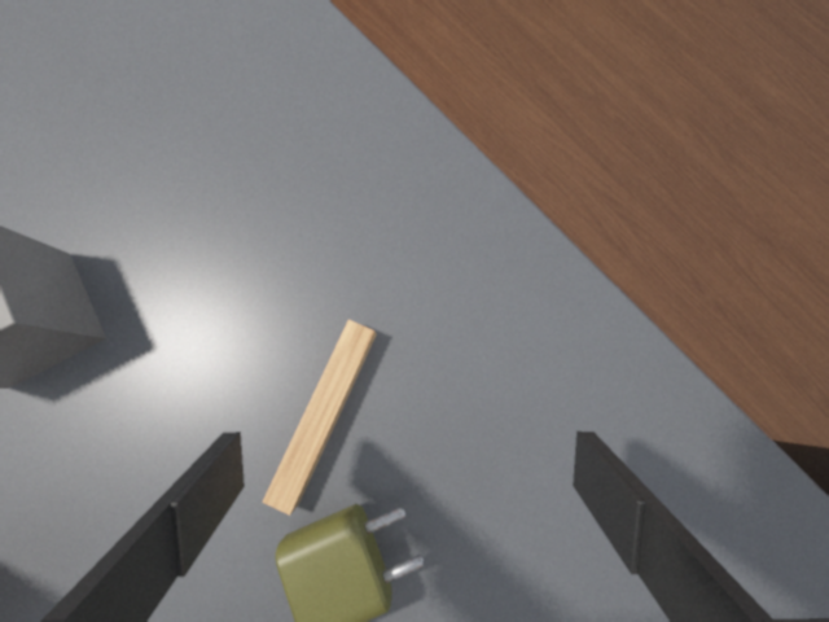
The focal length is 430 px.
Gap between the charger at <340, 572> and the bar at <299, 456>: 0.7 centimetres
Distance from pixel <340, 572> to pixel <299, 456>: 4.4 centimetres
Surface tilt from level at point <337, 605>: 0°
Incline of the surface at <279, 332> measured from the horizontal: 0°
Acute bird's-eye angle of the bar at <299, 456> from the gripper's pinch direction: 66°
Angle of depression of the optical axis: 79°
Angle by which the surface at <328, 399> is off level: 0°
